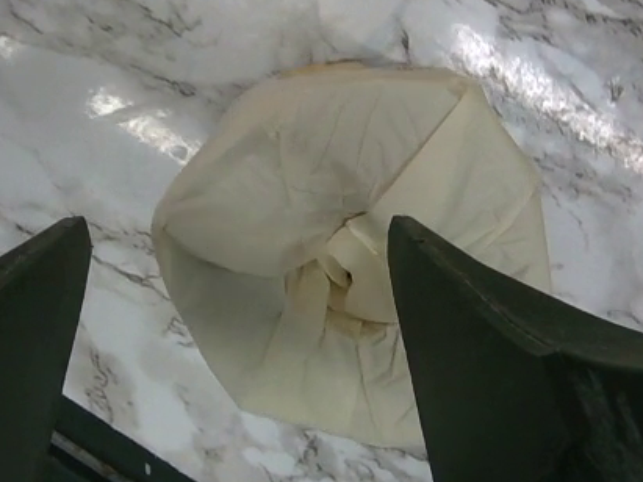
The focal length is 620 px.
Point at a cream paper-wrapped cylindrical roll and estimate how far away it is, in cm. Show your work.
Position in the image: (273, 223)
Endpoints: (229, 393), (478, 88)
Size in pixels = sqrt((478 - 229)^2 + (393 - 88)^2) = 394 px
Real size: about 11.3 cm
Distance from the camera = focal length * real size / size in pixels = 620 * 11.3 / 394 = 17.8 cm
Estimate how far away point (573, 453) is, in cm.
6.3
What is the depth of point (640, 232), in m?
0.269
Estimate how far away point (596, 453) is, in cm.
5.9
